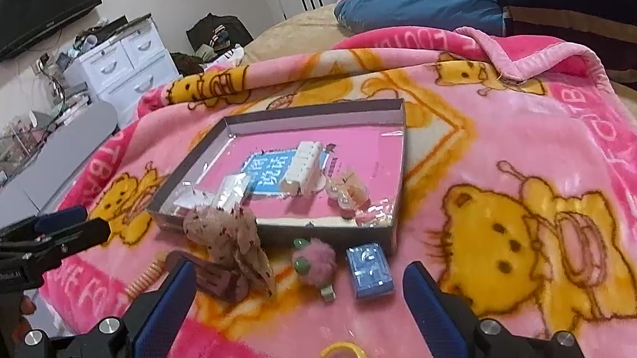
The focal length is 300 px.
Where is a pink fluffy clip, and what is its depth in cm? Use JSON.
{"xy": [314, 258], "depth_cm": 23.8}
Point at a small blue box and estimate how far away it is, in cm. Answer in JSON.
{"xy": [370, 271], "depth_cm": 21.9}
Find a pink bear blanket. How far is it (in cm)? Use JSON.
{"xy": [540, 207], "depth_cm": 22.1}
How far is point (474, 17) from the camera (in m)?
0.478
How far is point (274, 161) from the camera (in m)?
0.406
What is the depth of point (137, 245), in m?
0.362
